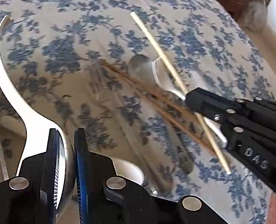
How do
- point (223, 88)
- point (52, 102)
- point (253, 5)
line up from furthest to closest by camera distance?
point (253, 5) → point (223, 88) → point (52, 102)

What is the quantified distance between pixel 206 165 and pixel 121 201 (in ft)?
0.788

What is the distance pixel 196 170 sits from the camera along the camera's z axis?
11.20 inches

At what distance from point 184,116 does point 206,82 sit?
8.6 centimetres

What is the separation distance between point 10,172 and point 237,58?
424 millimetres

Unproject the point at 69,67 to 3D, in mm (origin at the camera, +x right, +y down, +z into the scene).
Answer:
(-85, -55, 294)

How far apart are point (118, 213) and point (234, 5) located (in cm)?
136.0

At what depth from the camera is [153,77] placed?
0.331 m

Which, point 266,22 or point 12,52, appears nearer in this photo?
point 12,52

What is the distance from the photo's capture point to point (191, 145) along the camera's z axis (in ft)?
0.985

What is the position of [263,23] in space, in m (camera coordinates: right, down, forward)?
(1.027, -0.620, 1.648)

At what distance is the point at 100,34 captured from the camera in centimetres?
34.4

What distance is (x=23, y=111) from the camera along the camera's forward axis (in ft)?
0.447

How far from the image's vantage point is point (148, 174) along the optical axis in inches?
10.22

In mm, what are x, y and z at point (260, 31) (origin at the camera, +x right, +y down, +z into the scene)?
(1015, -570, 1699)

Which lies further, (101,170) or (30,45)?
(30,45)

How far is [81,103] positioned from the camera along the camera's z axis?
274 mm

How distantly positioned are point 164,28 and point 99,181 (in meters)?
0.370

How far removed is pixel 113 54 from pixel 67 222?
0.226 m

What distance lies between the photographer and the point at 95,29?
13.70 inches

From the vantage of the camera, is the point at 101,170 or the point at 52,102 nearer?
the point at 101,170

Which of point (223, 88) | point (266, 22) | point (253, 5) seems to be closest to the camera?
point (223, 88)

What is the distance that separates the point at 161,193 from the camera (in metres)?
0.255
